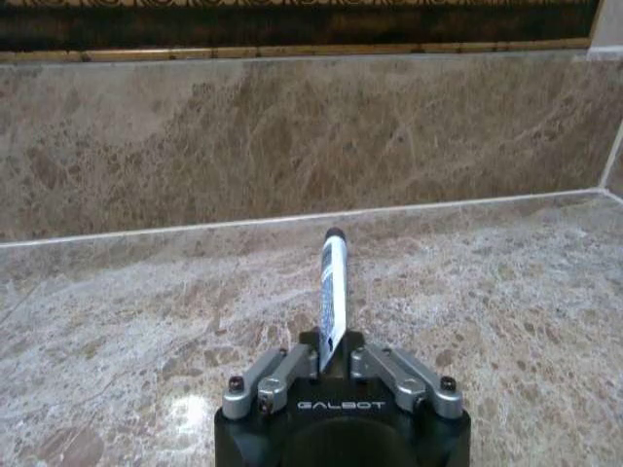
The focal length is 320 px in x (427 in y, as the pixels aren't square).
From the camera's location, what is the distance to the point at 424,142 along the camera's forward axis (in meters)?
0.33

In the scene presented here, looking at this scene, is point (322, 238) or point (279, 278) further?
point (322, 238)

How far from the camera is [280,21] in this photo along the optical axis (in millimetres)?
275

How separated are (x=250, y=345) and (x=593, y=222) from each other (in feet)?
1.21

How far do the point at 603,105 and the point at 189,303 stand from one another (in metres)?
0.46

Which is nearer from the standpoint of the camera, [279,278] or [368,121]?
[279,278]

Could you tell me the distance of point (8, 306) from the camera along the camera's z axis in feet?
0.81

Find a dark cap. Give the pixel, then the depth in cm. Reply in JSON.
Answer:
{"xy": [335, 233], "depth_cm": 27.5}

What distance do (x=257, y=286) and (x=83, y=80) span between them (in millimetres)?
200

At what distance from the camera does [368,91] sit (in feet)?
1.01

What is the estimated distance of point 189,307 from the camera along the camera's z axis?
0.25m

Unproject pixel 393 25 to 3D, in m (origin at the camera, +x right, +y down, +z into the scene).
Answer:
(0.073, -0.147, 0.289)

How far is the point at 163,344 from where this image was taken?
0.22 meters

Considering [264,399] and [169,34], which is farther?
[169,34]

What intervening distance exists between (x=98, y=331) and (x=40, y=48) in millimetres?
183

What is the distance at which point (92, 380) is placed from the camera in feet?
0.66

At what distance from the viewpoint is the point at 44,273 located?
0.27 meters

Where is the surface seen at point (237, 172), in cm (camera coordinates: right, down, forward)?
(-7.7, -5.0, 31.3)
